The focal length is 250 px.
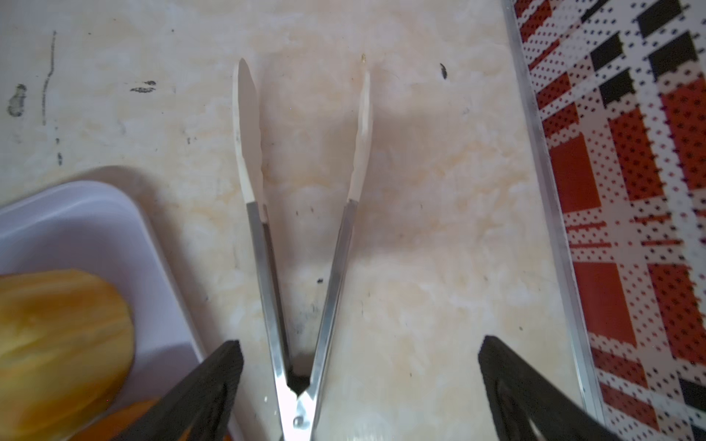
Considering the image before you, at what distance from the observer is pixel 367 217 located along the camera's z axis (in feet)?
0.601

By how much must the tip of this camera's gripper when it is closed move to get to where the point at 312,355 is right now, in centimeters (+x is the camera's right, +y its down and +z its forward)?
(-2.9, 3.6, 7.0)

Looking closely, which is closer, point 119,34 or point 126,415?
point 126,415

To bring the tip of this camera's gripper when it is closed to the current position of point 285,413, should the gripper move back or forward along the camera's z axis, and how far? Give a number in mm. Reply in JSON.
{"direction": "forward", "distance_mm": 57}

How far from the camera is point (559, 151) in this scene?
0.805 ft

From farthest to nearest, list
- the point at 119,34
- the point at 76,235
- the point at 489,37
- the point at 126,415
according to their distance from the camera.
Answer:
the point at 489,37, the point at 119,34, the point at 76,235, the point at 126,415

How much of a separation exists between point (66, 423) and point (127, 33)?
224 millimetres

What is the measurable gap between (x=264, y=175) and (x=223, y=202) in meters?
0.032

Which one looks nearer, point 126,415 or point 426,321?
point 126,415

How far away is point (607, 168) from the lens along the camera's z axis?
0.692 feet

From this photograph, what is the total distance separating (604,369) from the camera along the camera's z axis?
0.214 metres

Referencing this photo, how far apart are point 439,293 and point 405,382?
6.2cm

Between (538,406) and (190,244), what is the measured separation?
0.616ft

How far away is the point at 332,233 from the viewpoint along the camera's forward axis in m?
0.178

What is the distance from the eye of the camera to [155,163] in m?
0.167

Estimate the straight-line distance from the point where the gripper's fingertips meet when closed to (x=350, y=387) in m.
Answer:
0.091

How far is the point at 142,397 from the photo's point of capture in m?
0.143

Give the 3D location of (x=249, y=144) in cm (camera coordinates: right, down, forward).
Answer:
(-7.5, -4.6, 17.1)

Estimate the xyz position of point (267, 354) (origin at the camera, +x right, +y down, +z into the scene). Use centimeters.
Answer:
(-5.9, 8.4, 16.0)

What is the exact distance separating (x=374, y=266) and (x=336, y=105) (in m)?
0.119

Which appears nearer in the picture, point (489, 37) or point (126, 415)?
point (126, 415)

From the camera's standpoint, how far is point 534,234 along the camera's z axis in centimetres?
20.2

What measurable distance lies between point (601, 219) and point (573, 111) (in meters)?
0.098

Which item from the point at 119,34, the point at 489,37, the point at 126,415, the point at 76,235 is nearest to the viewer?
the point at 126,415

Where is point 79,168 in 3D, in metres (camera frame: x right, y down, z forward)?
(-0.181, -0.029, 0.160)

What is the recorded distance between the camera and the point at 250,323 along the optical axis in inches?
6.34

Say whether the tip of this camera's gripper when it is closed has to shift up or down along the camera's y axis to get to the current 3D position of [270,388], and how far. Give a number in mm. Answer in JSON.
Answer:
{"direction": "down", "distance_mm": 53}
